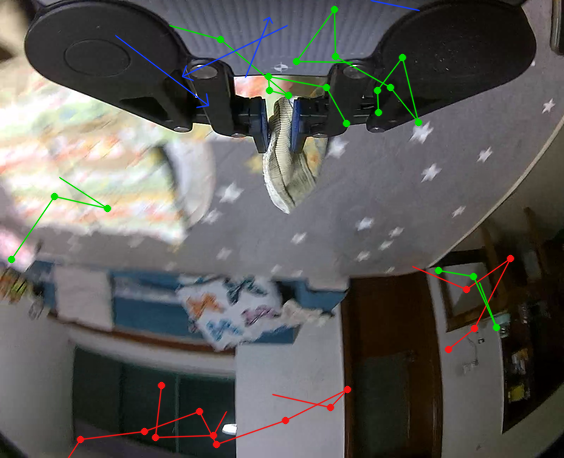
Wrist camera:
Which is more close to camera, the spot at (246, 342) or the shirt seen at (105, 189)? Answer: The shirt seen at (105, 189).
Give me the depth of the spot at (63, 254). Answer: 0.493m.
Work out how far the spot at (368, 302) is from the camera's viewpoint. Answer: 2.046m.
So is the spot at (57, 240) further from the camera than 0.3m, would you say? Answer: Yes.
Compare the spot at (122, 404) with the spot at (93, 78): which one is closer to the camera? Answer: The spot at (93, 78).
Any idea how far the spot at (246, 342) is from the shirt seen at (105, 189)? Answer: 1.541m.
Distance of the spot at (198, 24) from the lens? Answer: 0.044m.
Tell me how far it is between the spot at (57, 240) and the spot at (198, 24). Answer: 0.622m.
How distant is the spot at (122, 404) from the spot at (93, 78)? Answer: 3.210m.
